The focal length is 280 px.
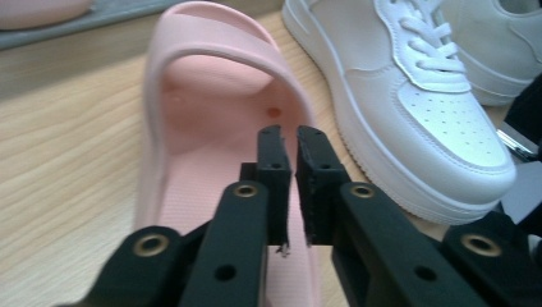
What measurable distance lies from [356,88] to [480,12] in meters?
0.187

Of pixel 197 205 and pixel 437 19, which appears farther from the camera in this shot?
pixel 437 19

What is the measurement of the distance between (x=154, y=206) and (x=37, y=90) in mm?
125

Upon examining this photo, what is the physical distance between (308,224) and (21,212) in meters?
0.148

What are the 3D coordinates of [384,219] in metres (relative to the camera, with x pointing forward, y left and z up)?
(0.064, -0.026, -0.015)

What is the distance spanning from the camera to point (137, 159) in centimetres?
17.1

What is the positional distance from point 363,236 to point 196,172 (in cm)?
11.4

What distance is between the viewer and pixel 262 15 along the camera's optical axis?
0.298 metres

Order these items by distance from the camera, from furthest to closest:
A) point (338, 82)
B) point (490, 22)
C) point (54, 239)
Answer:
point (490, 22), point (338, 82), point (54, 239)

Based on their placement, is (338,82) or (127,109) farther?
(338,82)

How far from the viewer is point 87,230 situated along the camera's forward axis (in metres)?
0.142

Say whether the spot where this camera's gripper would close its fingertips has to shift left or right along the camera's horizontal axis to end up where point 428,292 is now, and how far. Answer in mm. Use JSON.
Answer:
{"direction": "right", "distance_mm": 22}

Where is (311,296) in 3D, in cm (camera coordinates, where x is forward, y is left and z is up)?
(14.3, -2.1, -7.4)

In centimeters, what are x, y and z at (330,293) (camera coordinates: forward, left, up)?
(15.4, -3.3, -7.8)

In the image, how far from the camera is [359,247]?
6.1 cm

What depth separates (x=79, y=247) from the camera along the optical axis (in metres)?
0.137

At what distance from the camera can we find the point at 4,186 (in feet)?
0.471

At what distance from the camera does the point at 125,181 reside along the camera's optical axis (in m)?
0.161

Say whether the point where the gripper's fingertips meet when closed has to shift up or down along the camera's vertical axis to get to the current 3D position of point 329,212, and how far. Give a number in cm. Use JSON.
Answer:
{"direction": "down", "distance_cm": 2.2}

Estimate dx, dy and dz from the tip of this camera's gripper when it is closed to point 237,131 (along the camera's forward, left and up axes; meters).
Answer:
(0.062, 0.025, 0.009)

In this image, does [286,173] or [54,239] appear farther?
[54,239]

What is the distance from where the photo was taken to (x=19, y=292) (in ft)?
0.401

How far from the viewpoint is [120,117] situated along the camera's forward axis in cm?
18.4

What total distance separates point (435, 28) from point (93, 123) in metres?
0.240

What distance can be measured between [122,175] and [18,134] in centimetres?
6.4

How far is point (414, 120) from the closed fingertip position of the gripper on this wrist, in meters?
0.107

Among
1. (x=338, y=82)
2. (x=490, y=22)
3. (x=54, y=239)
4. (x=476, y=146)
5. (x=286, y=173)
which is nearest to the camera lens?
(x=286, y=173)
